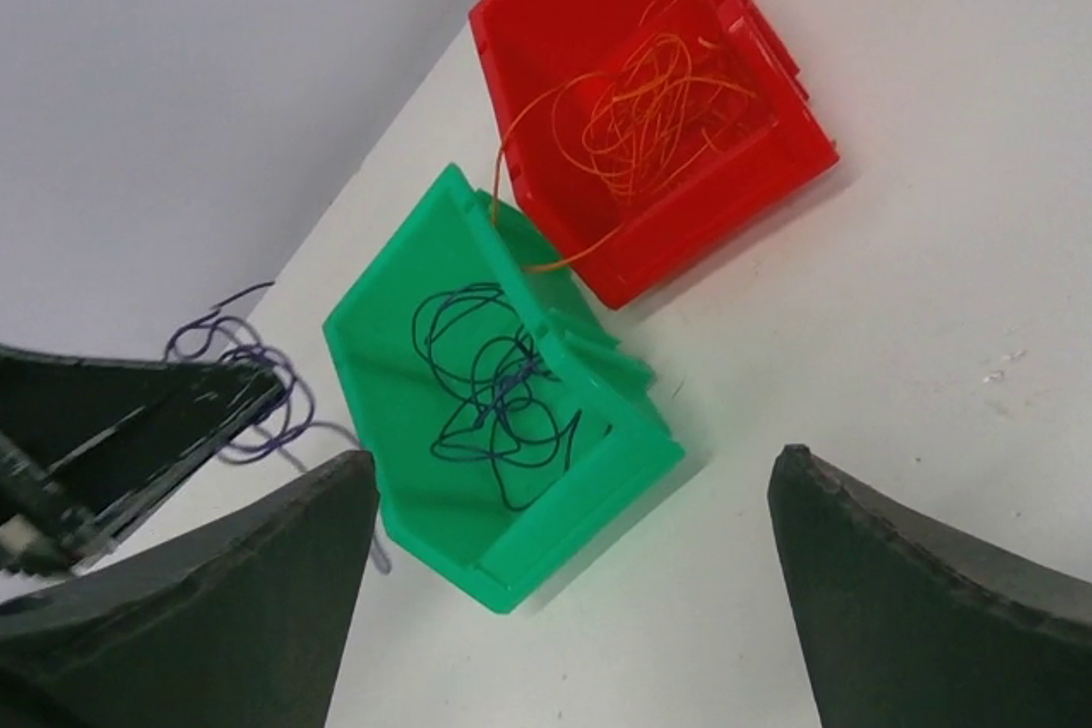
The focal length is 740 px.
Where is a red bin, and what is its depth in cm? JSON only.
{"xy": [570, 11], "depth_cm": 39.8}
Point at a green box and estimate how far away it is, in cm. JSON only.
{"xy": [495, 548], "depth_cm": 33.1}
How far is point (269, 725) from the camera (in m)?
0.099
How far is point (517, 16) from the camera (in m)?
0.391
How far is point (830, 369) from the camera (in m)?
0.302
